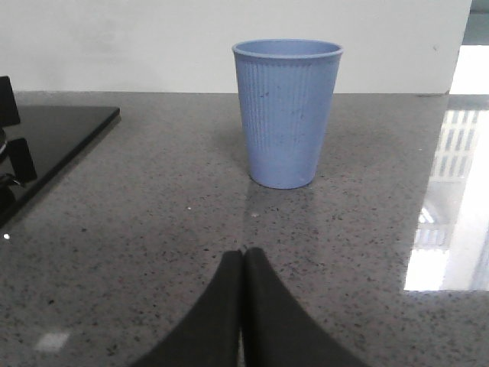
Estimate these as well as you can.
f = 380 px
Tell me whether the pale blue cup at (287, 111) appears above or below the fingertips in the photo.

In the photo, the pale blue cup at (287, 111) is above the fingertips.

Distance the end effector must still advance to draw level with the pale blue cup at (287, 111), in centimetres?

Something like 16.9 centimetres.

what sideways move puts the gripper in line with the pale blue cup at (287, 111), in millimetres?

It's 28 millimetres to the right.

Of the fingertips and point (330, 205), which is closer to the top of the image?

Point (330, 205) is nearer the top of the image than the fingertips.

